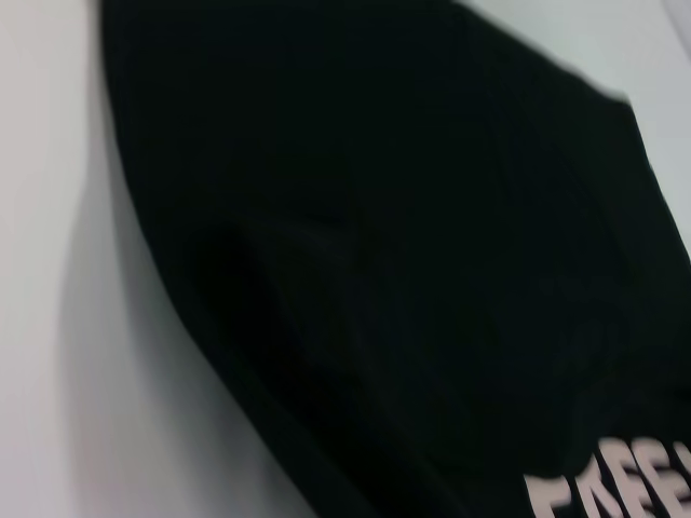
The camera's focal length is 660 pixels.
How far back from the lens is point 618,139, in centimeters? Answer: Approximately 58.6 centimeters
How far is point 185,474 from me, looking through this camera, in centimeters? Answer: Approximately 21.3 centimeters
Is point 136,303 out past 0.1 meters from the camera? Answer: Yes
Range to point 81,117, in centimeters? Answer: Approximately 24.7 centimeters
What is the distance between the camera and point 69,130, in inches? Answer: Approximately 9.5 inches
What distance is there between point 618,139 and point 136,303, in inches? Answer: Approximately 19.4 inches
